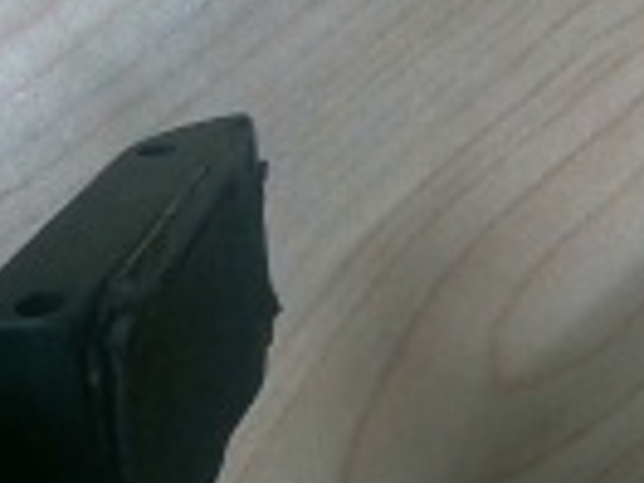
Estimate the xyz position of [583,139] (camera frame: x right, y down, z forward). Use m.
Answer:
(0.030, -0.012, 0.119)

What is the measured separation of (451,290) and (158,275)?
50mm

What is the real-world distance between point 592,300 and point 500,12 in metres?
0.035

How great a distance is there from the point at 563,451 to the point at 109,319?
0.210ft

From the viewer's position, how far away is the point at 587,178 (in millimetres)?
119

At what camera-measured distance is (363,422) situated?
0.124m

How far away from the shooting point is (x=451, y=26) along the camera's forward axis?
122 mm

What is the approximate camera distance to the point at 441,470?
0.122 meters

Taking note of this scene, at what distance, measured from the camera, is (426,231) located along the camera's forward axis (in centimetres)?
12.3

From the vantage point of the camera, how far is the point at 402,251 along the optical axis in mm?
123

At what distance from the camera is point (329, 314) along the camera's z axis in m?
0.125

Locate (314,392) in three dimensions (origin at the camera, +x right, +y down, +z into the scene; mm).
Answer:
(0, 17, 125)

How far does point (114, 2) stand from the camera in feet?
0.424

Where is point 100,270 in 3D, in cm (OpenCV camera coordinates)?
(-1.5, 0.2, 7.8)

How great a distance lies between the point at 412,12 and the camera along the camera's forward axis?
0.404 ft
